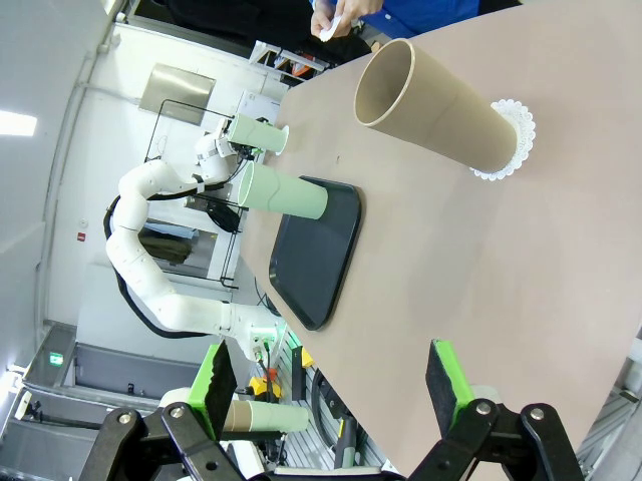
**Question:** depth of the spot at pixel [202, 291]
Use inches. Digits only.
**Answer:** 174.5

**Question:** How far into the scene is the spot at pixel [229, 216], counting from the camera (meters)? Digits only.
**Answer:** 4.273

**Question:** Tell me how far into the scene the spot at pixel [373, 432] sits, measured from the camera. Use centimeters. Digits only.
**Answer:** 43.9

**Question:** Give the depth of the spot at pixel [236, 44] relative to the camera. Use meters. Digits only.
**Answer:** 3.951

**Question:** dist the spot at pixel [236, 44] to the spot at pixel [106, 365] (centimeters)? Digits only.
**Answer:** 458.2

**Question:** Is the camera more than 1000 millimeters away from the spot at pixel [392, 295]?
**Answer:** No.

